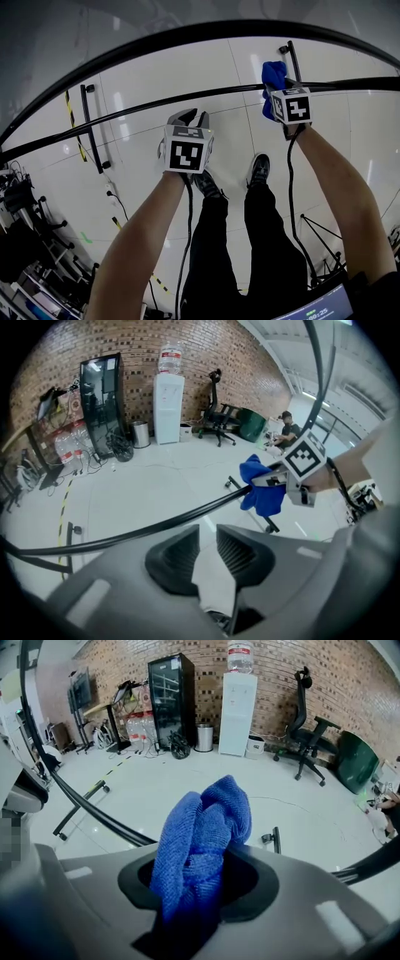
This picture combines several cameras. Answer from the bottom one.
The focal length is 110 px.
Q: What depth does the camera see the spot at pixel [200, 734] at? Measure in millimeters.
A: I'd estimate 1057 millimeters.
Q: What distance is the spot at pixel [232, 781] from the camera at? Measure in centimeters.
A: Looks like 10.1 centimeters.
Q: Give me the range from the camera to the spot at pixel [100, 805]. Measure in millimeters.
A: Close to 640 millimeters.
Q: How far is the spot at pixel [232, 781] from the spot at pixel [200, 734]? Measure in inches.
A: About 46.6 inches apart.
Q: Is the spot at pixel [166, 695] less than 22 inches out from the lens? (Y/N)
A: N
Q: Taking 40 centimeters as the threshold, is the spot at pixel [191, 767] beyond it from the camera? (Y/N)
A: Y
